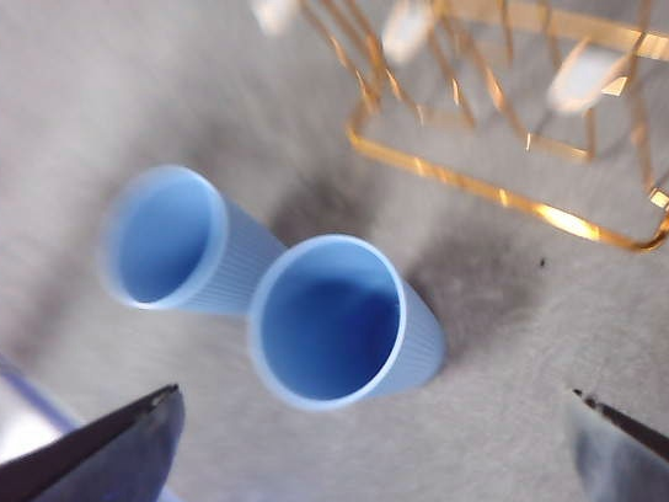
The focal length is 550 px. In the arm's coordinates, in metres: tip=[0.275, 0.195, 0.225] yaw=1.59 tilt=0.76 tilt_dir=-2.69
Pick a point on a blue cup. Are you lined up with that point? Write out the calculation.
Blue cup: at (343, 332)
Going straight down, the gripper lands at: (516, 440)
Gap right in the picture ≈ -0.098 m
Gap up in the picture ≈ 0.064 m
Picture right, in the arm's axes = (cos(yaw), sin(yaw)) = (cos(1.59), sin(1.59)) = (-0.019, 1.000)
Picture up, in the arm's axes = (-sin(yaw), cos(yaw)) = (-1.000, -0.019)
Move = gap right × picture right + gap up × picture up = -0.098 × (-0.019, 1.000) + 0.064 × (-1.000, -0.019) = (-0.062, -0.099) m
Target = tip + move = (0.275, 0.195) + (-0.062, -0.099) = (0.213, 0.096) m
Distance to move = √((-0.062)² + (-0.099)²) = 0.117 m
Lined up (within 0.02 m)? 0.117 ≥ 0.02, so no
